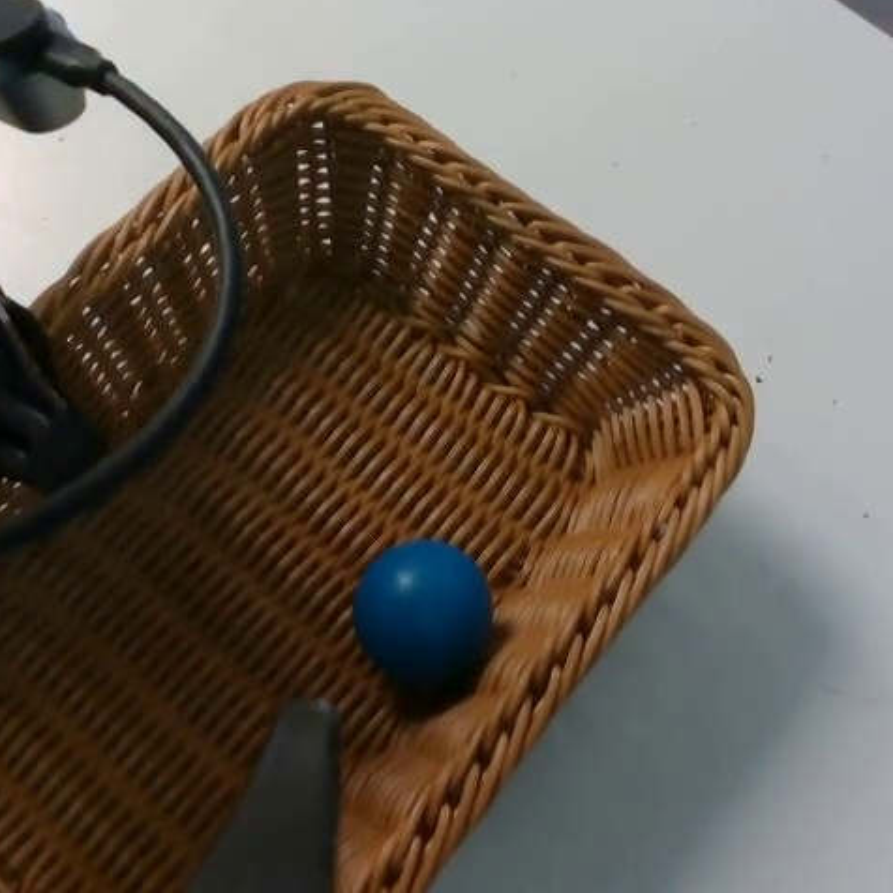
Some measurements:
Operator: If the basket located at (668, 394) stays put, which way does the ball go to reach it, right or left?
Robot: right
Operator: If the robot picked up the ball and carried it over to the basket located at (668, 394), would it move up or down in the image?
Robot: up
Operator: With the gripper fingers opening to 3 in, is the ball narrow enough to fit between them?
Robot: Yes
